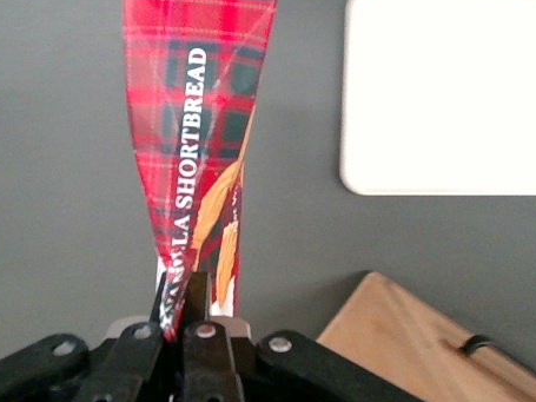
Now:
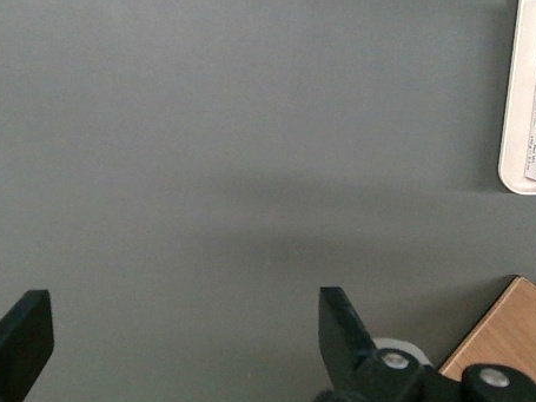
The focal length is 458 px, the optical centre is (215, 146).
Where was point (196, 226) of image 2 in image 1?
[67, 226]
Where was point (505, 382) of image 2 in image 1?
on the gripper
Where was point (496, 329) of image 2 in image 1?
[344, 322]
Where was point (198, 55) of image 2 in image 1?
[56, 70]
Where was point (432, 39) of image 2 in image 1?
[271, 50]
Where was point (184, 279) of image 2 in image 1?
[61, 275]
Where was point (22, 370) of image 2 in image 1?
on the gripper
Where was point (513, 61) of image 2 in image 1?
[349, 69]
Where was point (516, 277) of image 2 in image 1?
[369, 272]
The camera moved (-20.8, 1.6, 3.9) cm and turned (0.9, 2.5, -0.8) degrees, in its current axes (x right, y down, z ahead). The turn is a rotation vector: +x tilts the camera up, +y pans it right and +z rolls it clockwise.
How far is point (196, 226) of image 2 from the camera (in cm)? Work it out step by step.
Same point in image 1: (67, 226)
Lens distortion: small
Without the rotation = (67, 226) rotated by (-0.9, -2.5, 0.8) degrees = (43, 232)
Shift in x = 43 - 196 = -153 px
Pixels from centre = 43 - 215 = -172 px
Depth = (focal length × move right - pixels from centre × move ahead) / shift = (458 × (-20.8) - (-172) × 3.9) / (-153) = (-9526.4 - (-670.8)) / (-153) = -8855.6 / (-153) = 57.9 cm
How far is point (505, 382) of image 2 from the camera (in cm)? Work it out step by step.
Same point in image 1: it moves with the camera, so can't triangulate
Depth ≈ 9.1 cm
